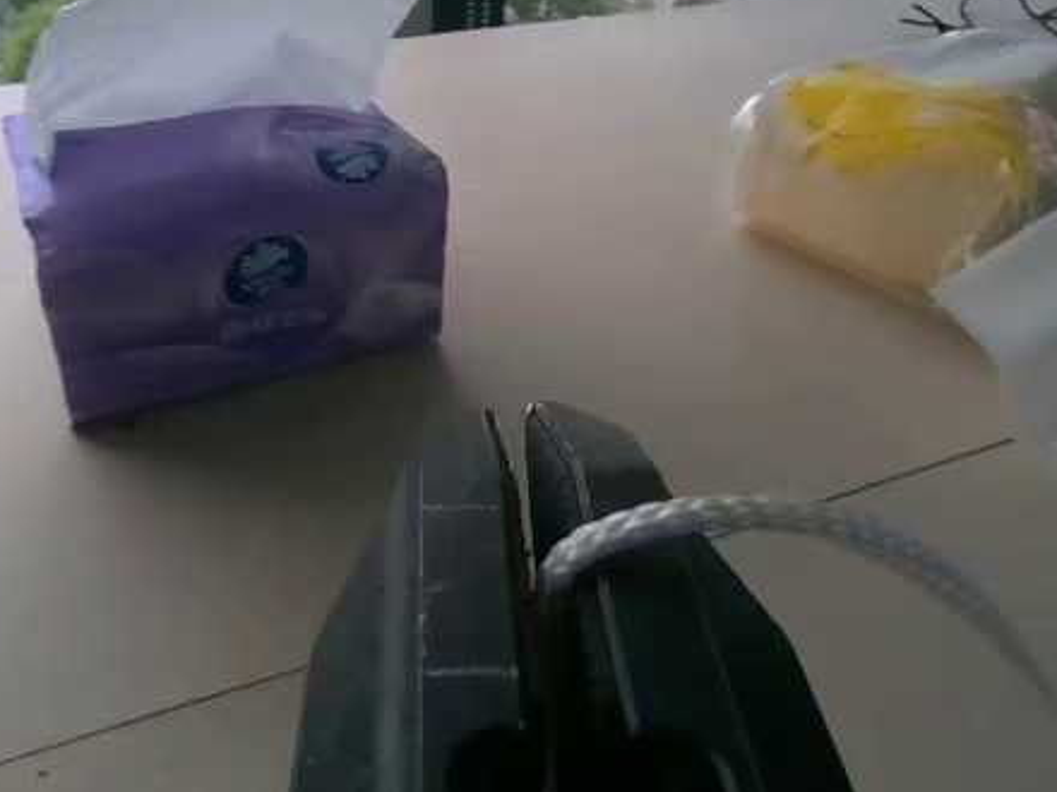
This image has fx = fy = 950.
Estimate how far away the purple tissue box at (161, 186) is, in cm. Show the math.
Physical span ≈ 10.7 cm
Endpoints: (25, 220), (401, 128)
Span in pixels = sqrt((401 - 25)^2 + (220 - 128)^2) = 387 px
Depth = focal length * physical span / span in pixels = 950 * 10.7 / 387 = 26.3 cm
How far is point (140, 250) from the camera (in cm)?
25.0
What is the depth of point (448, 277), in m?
0.336
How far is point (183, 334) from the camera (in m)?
0.263
